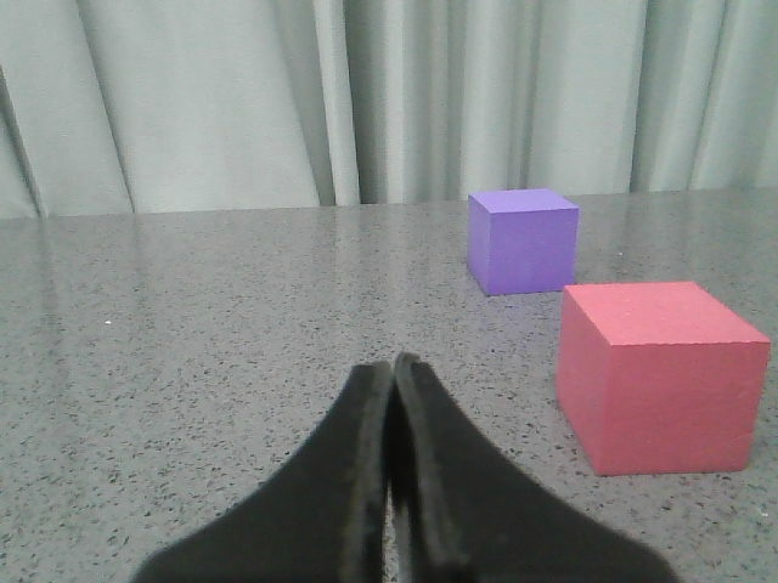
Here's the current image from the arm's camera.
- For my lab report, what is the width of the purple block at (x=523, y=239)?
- The true width of the purple block at (x=523, y=239) is 8.1 centimetres.
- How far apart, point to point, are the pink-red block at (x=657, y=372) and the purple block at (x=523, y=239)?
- Going straight from the pink-red block at (x=657, y=372) to the purple block at (x=523, y=239) covers 18.5 centimetres.
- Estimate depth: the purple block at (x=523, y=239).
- Looking through the camera, the purple block at (x=523, y=239) is about 40.0 centimetres away.
